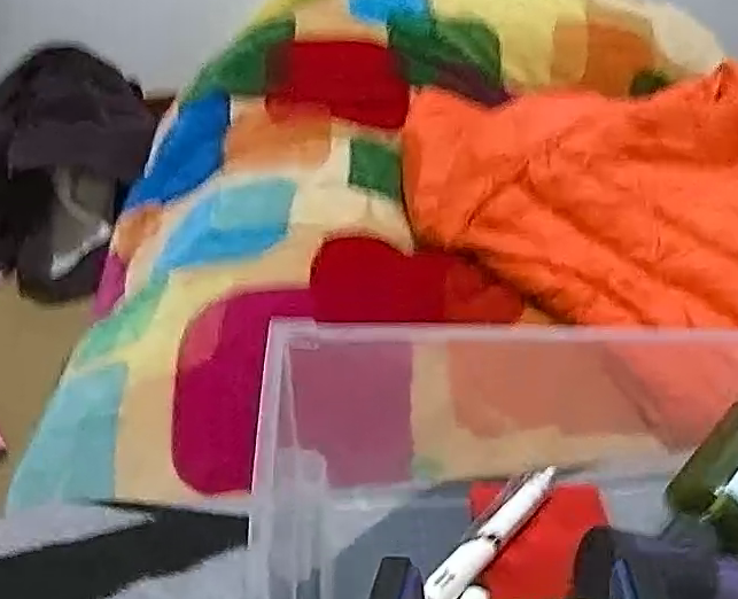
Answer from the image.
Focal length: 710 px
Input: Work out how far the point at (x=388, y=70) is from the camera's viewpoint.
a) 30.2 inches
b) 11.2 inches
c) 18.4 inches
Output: a
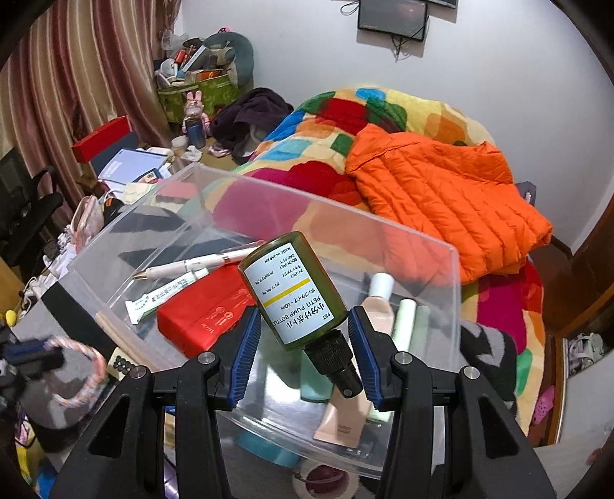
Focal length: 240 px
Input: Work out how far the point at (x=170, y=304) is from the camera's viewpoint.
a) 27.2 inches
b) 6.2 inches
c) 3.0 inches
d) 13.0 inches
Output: b
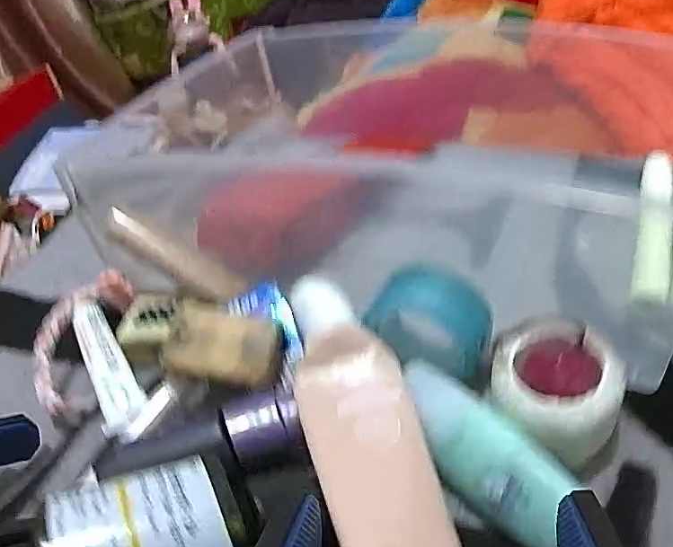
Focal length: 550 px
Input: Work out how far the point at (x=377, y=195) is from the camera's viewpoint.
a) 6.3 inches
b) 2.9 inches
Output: a
